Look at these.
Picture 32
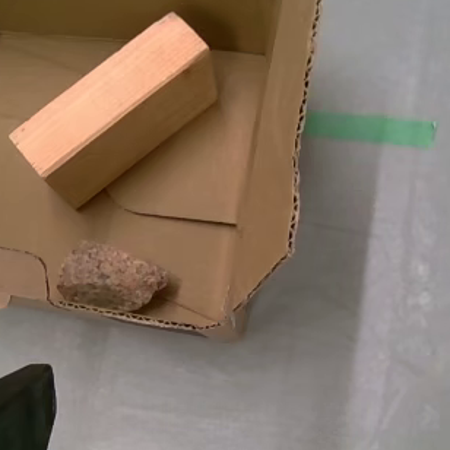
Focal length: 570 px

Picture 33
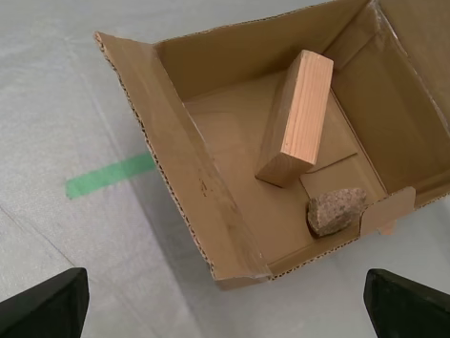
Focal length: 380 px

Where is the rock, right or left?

right

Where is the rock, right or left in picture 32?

left

